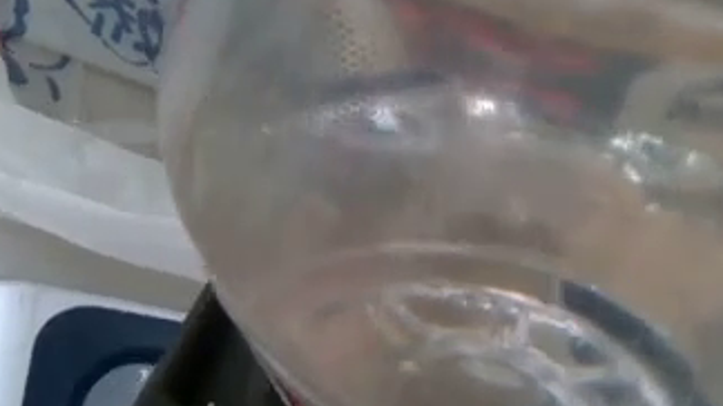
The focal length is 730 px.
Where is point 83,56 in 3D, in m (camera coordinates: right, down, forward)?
(-0.096, -0.051, 0.265)

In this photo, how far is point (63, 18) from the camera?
0.864ft

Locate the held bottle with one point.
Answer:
[612, 266]

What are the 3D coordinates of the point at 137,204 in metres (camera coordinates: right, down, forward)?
(-0.048, 0.000, 0.161)

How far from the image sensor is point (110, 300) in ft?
0.558

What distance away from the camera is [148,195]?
6.48 inches

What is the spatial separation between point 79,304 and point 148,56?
144 millimetres

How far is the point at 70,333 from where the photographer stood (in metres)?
0.160

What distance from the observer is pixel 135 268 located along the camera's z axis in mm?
174

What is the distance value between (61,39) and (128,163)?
0.120 m

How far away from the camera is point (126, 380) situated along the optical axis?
162 mm

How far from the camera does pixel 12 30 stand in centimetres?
25.1

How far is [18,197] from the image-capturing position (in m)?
0.150
